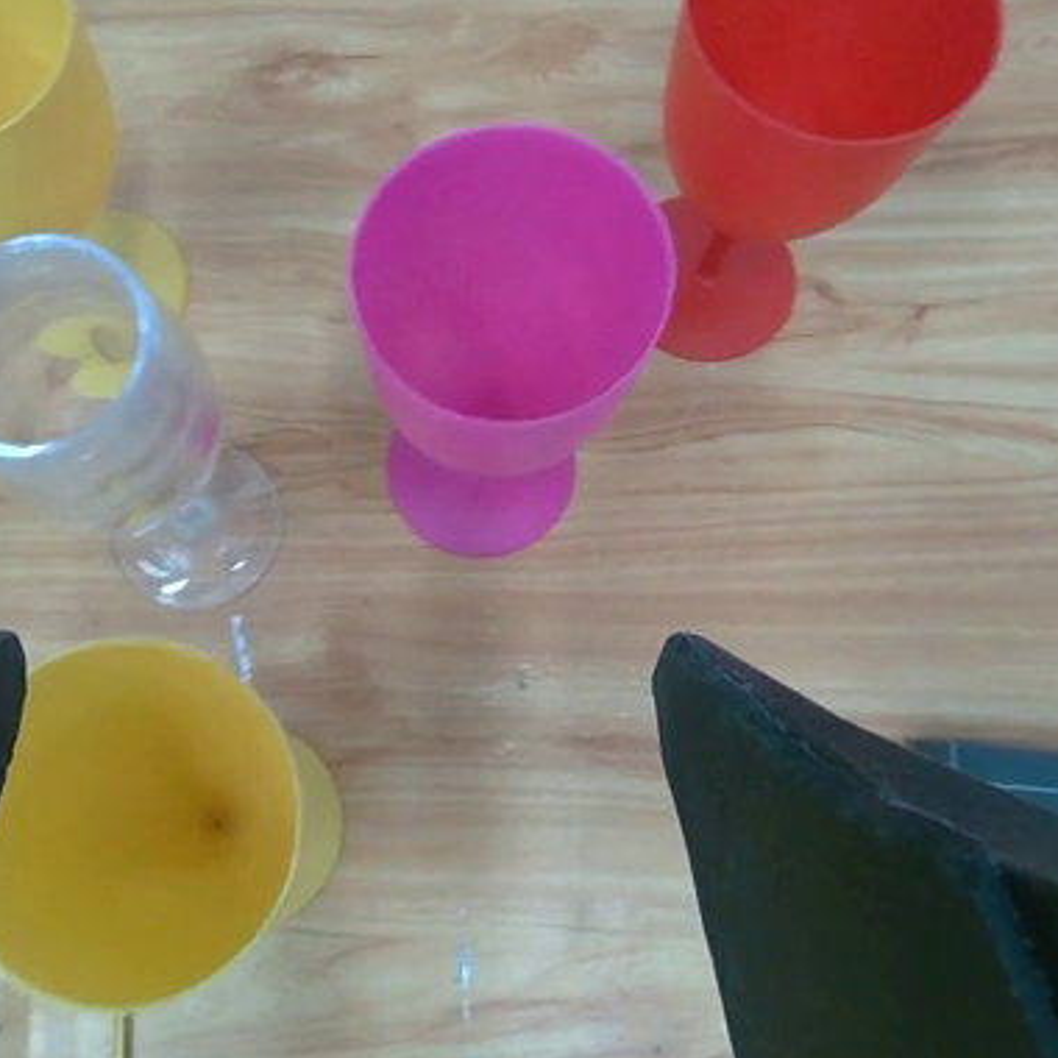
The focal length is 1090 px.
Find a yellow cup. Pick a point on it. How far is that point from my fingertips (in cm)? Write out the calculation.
Where the fingertips would meet: pixel (334, 664), depth ≈ 14.9 cm
Yellow cup: pixel (162, 819), depth ≈ 32.6 cm
Forward = object depth − fingertip depth = 32.6 − 14.9 = 17.7 cm
Right of the fingertips ≈ -6.0 cm
Down from the fingertips ≈ 7.0 cm
Straight-line distance = √(forward² + right² + down²) = √(17.7² + (-6.0)² + 7.0²) = 20.0 cm
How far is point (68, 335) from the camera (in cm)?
28.5
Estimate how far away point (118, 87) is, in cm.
48.4
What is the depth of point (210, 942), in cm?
26.0
